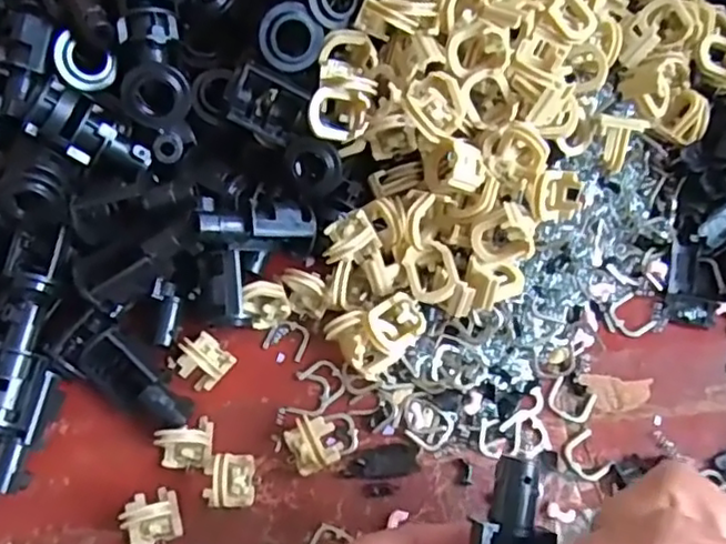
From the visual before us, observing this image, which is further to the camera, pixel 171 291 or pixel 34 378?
pixel 171 291

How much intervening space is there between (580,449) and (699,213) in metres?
0.121

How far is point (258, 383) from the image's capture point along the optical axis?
1.016 ft

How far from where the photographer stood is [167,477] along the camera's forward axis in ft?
0.966

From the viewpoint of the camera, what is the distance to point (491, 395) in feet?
0.976

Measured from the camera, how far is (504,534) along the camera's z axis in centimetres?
20.6

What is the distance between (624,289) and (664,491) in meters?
0.138

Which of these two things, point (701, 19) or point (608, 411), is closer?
point (608, 411)

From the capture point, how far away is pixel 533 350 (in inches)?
11.91

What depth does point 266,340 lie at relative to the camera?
0.315 metres

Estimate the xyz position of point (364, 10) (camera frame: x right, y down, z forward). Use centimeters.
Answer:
(0.1, -11.0, 28.5)

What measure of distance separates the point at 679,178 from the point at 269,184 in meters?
0.197

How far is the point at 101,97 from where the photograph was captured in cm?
30.2

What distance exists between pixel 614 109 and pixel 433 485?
0.193 metres

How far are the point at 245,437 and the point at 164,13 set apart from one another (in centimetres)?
18.7

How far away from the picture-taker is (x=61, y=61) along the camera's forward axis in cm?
29.1

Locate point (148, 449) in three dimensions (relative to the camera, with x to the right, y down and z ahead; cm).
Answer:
(-9.4, 7.8, 29.8)

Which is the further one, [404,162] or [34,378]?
[404,162]

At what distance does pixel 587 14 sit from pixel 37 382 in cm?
28.7

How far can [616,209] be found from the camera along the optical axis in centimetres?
31.4

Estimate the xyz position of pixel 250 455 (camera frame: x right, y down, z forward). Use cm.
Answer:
(-4.9, 7.9, 29.3)
